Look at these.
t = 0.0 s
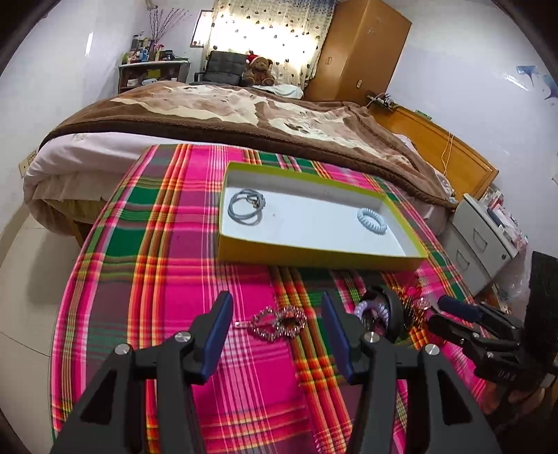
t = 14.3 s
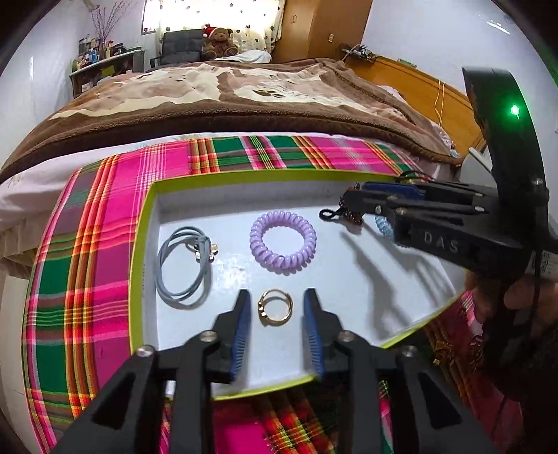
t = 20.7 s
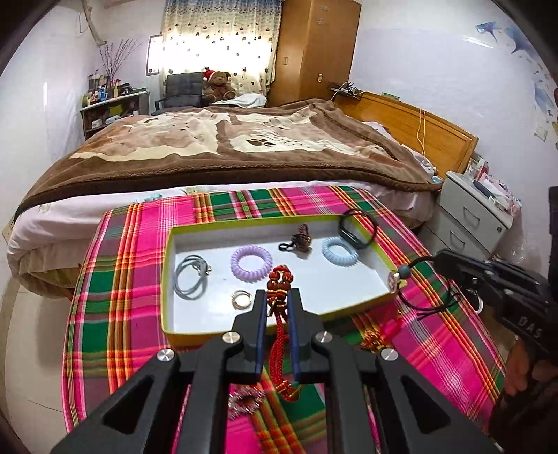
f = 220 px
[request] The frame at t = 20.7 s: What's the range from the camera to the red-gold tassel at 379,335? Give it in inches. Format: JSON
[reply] {"value_in": 8.2}
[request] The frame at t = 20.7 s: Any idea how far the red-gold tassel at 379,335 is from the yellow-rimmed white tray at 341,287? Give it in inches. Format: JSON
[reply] {"value_in": 3.1}
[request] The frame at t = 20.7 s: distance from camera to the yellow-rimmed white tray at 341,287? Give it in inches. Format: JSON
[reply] {"value_in": 10.2}
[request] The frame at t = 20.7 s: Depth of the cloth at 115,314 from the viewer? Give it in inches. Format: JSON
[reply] {"value_in": 7.1}
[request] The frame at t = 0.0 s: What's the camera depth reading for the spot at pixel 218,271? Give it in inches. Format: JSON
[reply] {"value_in": 7.4}
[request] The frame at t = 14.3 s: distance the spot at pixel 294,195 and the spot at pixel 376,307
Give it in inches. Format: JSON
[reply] {"value_in": 4.7}
